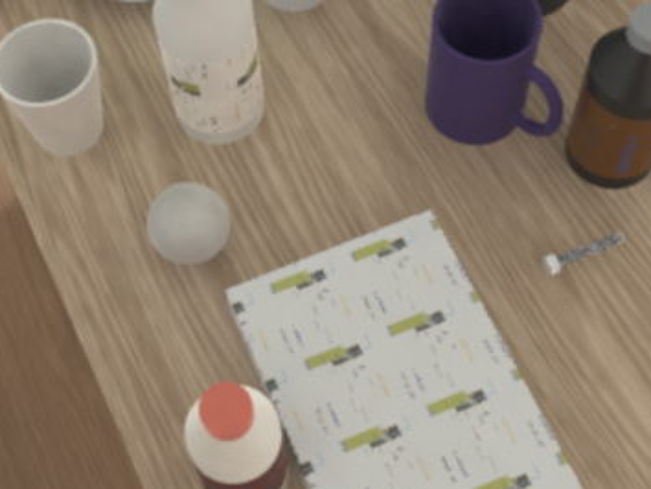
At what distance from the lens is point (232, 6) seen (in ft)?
2.51

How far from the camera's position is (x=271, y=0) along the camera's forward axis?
91.7cm

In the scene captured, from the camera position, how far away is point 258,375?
79.1cm

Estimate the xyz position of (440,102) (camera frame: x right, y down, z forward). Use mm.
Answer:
(81, -101, 841)

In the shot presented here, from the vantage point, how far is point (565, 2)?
0.92 m

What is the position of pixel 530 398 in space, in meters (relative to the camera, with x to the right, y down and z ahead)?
(0.128, 0.096, 0.749)

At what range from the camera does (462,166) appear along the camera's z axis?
86.0cm

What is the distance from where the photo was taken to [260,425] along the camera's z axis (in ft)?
2.18

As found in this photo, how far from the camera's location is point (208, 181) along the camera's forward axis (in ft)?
2.82

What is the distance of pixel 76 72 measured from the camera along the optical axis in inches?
34.03

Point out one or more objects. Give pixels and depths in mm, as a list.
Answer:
- ball (188, 223): 784 mm
- mug (486, 89): 803 mm
